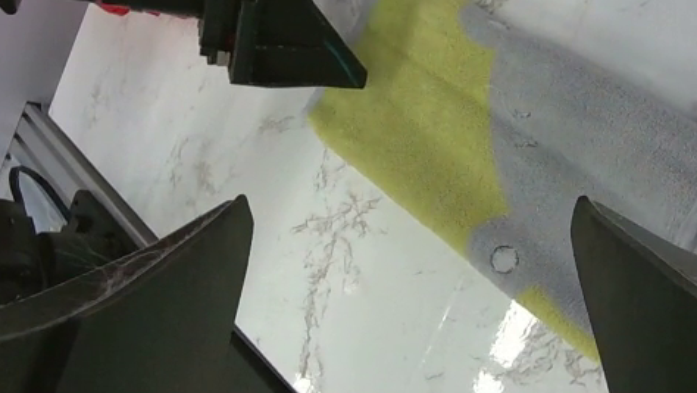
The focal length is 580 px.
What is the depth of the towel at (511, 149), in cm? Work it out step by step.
Actual span ≈ 12.8 cm
Edges: (445, 239), (579, 58)
Span in pixels = √((579 - 445)² + (239 - 58)²) = 225 px
Distance from the camera = focal length · actual span / span in pixels = 580 · 12.8 / 225 = 33.0 cm
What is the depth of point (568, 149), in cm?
31.7
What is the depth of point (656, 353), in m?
0.099
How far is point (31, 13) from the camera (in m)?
0.698
